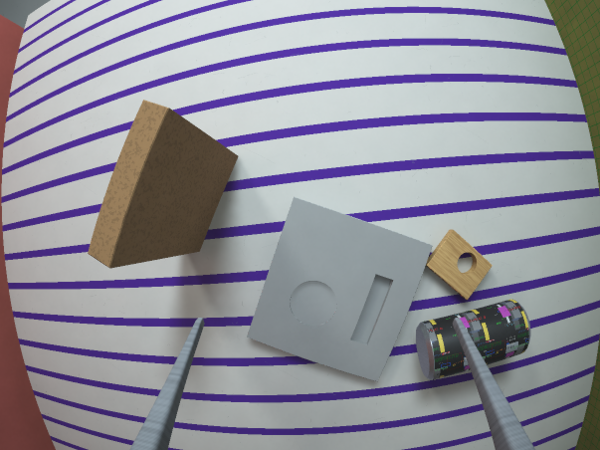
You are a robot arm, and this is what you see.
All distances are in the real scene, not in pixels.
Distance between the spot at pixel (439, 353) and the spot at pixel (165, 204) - 11 in
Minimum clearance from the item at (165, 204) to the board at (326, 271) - 3 in
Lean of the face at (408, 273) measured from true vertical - 90 degrees
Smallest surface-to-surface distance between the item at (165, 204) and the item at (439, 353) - 10 in
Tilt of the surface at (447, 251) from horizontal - 0 degrees
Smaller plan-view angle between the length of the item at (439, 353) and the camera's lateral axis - 10 degrees
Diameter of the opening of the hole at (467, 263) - 1 in
